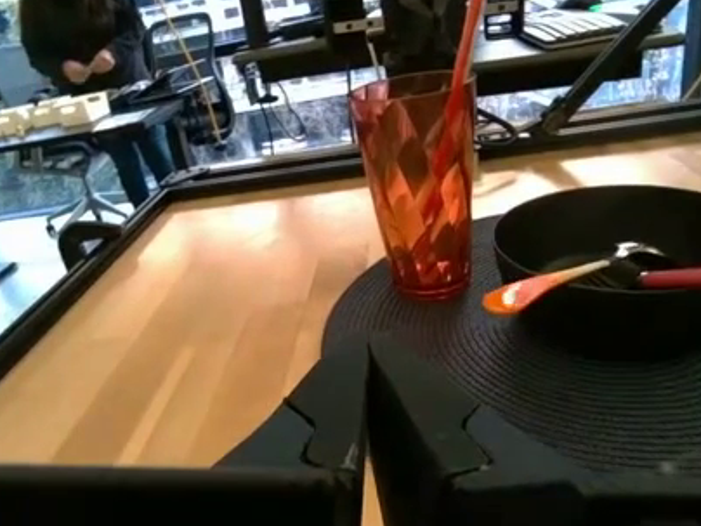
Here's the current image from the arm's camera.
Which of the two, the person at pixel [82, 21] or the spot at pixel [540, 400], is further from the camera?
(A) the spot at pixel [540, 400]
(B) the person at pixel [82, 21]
B
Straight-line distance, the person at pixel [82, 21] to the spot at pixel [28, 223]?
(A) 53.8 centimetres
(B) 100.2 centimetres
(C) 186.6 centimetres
C
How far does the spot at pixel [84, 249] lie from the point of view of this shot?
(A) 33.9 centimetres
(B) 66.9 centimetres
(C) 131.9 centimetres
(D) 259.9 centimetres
B
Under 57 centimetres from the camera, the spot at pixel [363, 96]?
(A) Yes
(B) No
A
